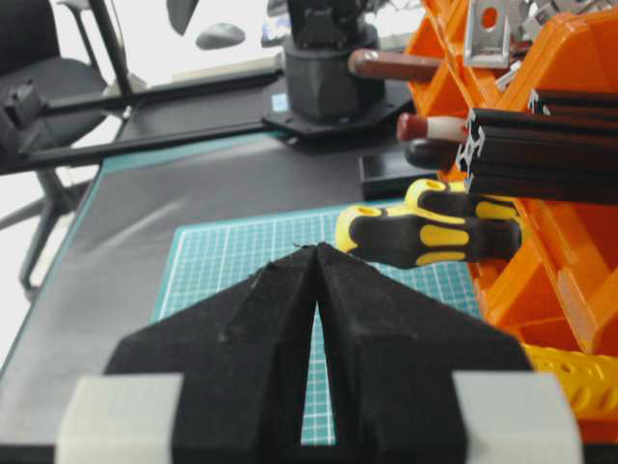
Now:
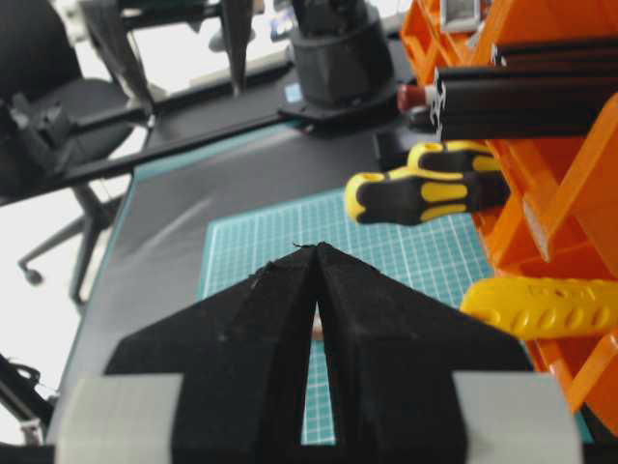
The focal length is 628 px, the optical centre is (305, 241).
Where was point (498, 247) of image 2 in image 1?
[498, 305]
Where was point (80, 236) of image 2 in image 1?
[38, 218]
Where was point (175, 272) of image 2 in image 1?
[135, 276]
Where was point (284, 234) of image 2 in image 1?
[255, 249]
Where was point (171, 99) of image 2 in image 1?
[151, 91]
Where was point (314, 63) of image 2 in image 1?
[305, 74]
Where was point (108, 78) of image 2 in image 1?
[87, 61]
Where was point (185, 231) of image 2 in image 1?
[151, 234]
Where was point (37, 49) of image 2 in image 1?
[15, 21]
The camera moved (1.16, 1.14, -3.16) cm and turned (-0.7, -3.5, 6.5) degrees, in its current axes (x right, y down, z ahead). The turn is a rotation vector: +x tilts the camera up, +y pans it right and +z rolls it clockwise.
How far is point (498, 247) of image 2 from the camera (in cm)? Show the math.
In image 1: (498, 305)
Lens distortion: small
Corrected for the turn = (498, 305) rotated by (0.7, 3.5, -6.5) degrees = (546, 274)
Parallax in x = 546 − 498 = 48 px
Pixels from centre = 546 − 305 = 241 px
Depth = (focal length × move right − pixels from centre × move ahead) ÷ parallax = (628 × 1.16 − 241 × (-3.16)) ÷ 48 = (728.48 − (-761.56)) ÷ 48 = 1490.04 ÷ 48 = 31.0 cm
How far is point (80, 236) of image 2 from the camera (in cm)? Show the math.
In image 1: (38, 218)
Lens distortion: small
Corrected for the turn = (38, 218) rotated by (0.7, 3.5, -6.5) degrees = (81, 238)
Parallax in y = 238 − 236 = 2 px, too small to triangulate
Estimated depth ≈ 206.5 cm
